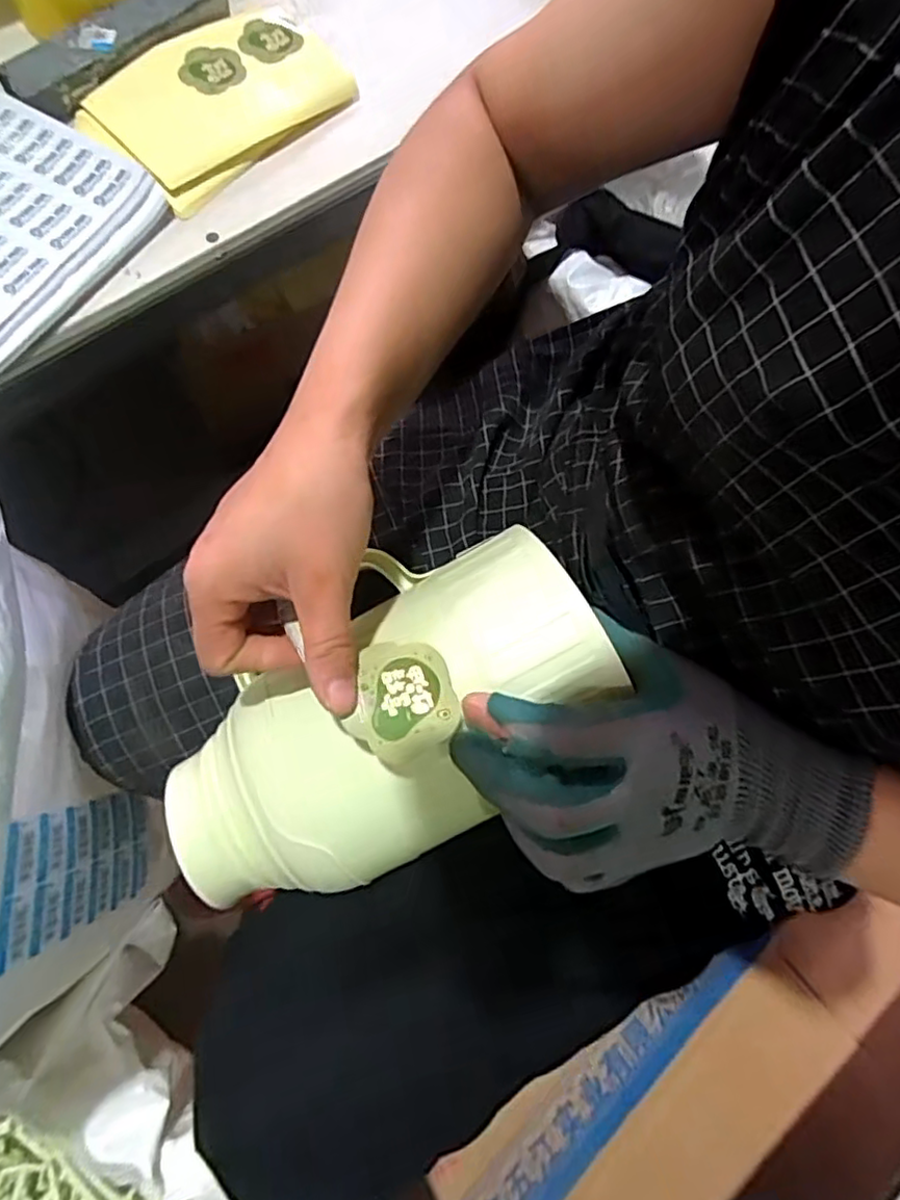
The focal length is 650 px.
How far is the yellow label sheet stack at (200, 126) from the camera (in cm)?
54.1
